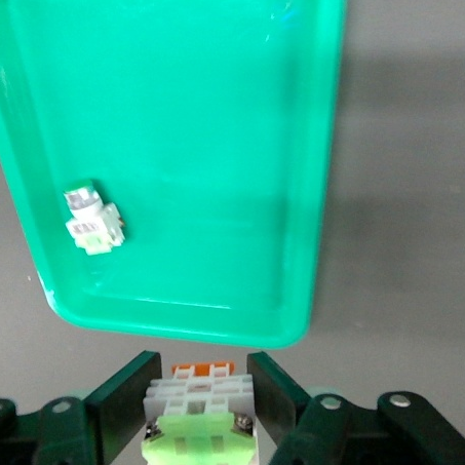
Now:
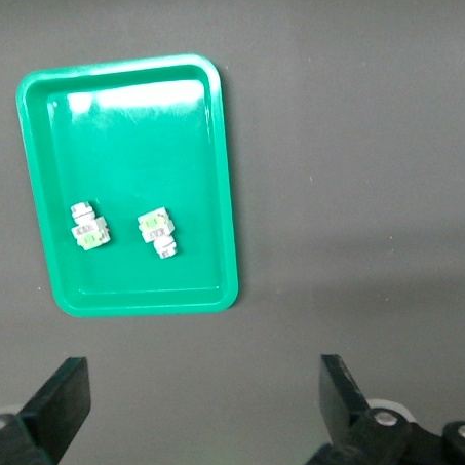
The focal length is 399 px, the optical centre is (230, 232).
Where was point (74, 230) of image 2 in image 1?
[70, 226]
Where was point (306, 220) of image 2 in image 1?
[424, 242]
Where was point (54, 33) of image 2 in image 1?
out of view
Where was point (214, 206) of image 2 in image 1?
[286, 209]
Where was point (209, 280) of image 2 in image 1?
[264, 300]
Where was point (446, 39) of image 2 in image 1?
out of view
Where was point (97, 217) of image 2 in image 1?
[105, 205]
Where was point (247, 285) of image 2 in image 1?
[315, 310]
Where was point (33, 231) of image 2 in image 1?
[12, 209]
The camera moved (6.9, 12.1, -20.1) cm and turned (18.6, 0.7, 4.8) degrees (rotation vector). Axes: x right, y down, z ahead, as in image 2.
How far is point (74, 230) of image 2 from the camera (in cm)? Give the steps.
In image 1: (70, 226)
Lens distortion: small
Without the rotation = (70, 226) rotated by (-18.6, -0.7, -4.8) degrees = (61, 375)
Parallax in y = 375 - 230 = 145 px
Pixels from centre = 375 - 232 = 143 px
Depth = (focal length * move down - pixels from centre * move ahead) / parallax = (399 * 12.1 - 143 * (-20.1)) / 145 = (4827.9 - (-2874.3)) / 145 = 7702.2 / 145 = 53.1 cm
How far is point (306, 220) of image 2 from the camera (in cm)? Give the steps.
In image 1: (424, 242)
Lens distortion: small
Without the rotation = (424, 242) rotated by (-18.6, -0.7, -4.8) degrees = (435, 359)
Parallax in y = 359 - 220 = 139 px
Pixels from centre = 359 - 232 = 127 px
Depth = (focal length * move down - pixels from centre * move ahead) / parallax = (399 * 12.1 - 127 * (-20.1)) / 139 = (4827.9 - (-2552.7)) / 139 = 7380.6 / 139 = 53.1 cm
